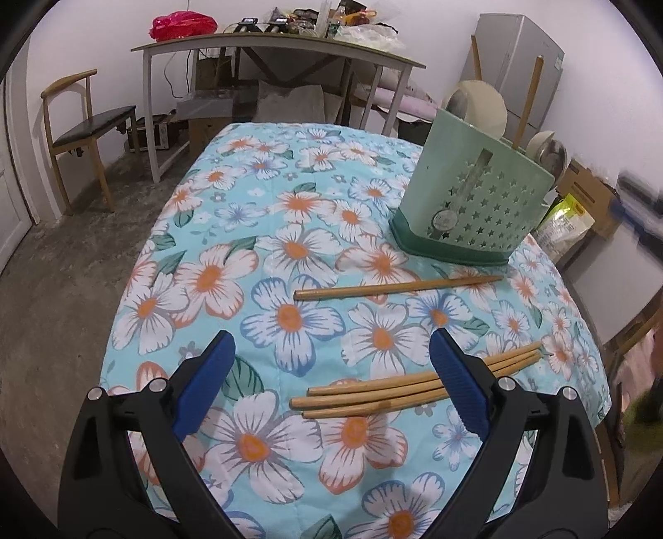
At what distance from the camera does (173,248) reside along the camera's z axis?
19.0 cm

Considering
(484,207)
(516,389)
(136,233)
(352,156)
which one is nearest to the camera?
(516,389)

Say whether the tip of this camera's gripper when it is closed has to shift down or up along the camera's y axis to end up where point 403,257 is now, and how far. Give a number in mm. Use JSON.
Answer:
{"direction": "up", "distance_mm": 41}

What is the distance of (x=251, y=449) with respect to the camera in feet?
0.345

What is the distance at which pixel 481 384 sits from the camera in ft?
0.226

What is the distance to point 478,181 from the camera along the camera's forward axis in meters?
0.190

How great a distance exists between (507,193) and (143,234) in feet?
3.628

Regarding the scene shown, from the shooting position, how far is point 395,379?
15.0 cm

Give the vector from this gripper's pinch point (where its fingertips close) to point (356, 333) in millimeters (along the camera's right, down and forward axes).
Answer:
(16, 12, 40)

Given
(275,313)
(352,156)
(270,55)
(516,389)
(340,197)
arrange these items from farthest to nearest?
(270,55) → (352,156) → (340,197) → (275,313) → (516,389)

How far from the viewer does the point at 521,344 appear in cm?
19.4

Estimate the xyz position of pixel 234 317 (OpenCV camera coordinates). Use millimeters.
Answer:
(-64, 35, 154)

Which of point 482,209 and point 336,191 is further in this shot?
point 336,191

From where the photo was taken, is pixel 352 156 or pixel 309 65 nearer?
pixel 352 156

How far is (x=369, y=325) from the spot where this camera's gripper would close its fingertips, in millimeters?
54

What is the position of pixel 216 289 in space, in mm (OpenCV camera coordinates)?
(-81, 17, 164)

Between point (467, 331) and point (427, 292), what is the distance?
51 millimetres

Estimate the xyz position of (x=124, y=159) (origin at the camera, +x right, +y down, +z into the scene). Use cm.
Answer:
(-137.0, -68.9, 115.1)

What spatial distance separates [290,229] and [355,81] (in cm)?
180.9

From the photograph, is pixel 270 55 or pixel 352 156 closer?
pixel 352 156

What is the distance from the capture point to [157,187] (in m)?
1.015

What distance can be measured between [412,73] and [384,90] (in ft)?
1.650

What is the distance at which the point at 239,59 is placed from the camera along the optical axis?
140.9cm

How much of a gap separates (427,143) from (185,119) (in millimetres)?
1224

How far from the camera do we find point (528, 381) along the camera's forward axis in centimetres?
16.6

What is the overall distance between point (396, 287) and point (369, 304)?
0.030 metres

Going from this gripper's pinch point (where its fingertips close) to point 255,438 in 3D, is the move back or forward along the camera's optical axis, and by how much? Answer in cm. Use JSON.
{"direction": "back", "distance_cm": 2.0}
